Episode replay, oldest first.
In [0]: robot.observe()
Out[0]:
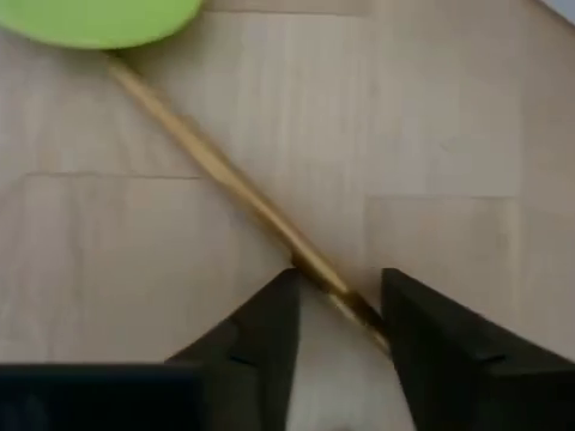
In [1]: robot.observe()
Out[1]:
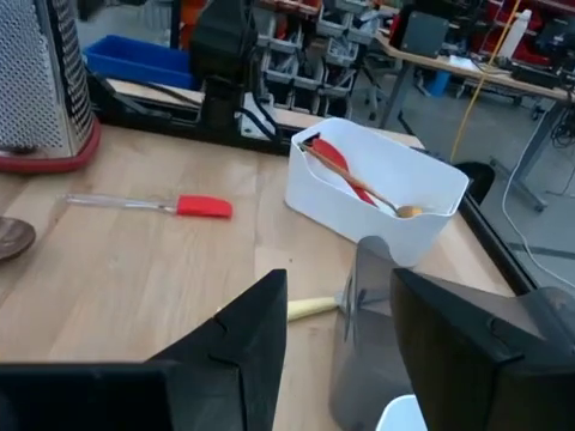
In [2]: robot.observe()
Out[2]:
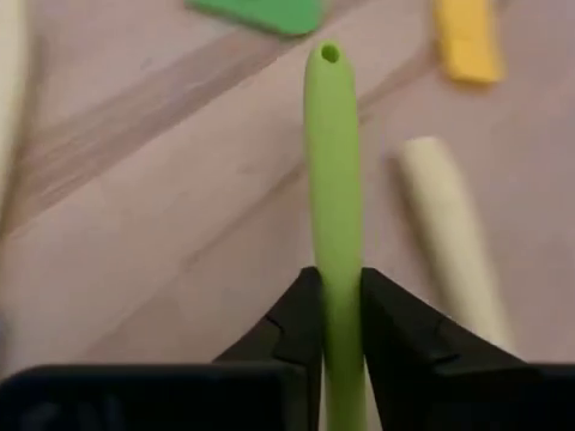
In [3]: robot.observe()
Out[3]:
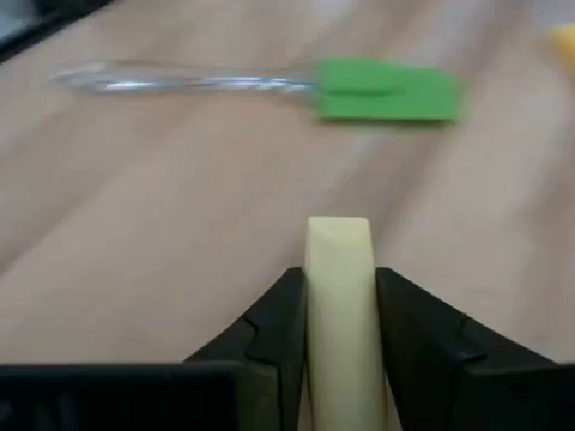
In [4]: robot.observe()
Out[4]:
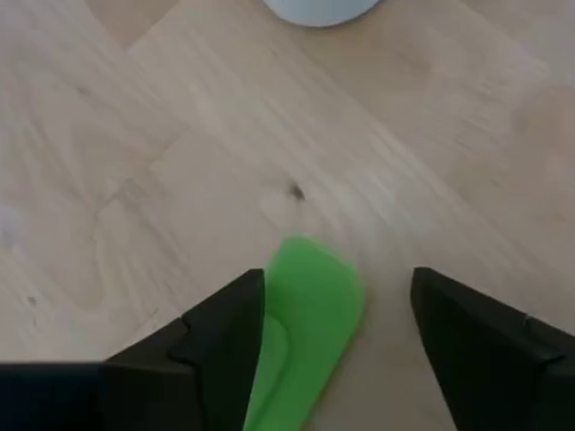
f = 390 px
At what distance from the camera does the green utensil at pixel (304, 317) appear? 113 mm
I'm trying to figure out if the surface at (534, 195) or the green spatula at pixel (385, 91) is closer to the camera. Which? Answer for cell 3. the surface at (534, 195)
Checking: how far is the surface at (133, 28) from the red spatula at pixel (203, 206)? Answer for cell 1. 3348 mm
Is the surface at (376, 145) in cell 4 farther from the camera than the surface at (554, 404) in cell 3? yep
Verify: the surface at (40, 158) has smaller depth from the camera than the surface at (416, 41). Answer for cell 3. yep
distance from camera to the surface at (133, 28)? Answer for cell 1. 3185 mm
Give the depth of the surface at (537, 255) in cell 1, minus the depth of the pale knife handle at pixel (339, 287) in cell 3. 2022 mm
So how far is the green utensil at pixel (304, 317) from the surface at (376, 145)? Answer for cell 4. 56 mm
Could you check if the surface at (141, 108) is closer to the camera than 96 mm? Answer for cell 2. nope
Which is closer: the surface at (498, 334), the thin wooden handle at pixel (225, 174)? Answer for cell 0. the surface at (498, 334)
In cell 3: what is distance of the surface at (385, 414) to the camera 88 mm
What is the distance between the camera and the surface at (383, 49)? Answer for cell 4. 125 mm
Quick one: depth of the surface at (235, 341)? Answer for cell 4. 76 mm
